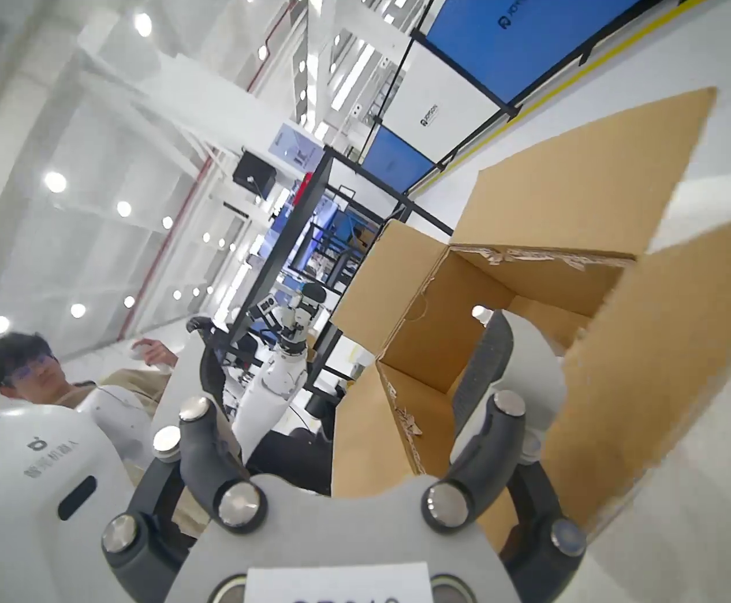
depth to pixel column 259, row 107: 10 feet
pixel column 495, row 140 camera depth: 9 feet
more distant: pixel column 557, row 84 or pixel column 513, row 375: pixel column 557, row 84
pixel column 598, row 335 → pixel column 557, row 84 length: 10 feet
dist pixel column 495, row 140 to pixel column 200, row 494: 11 feet
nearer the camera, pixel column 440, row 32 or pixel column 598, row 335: pixel column 598, row 335
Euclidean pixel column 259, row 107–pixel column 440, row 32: 7 feet
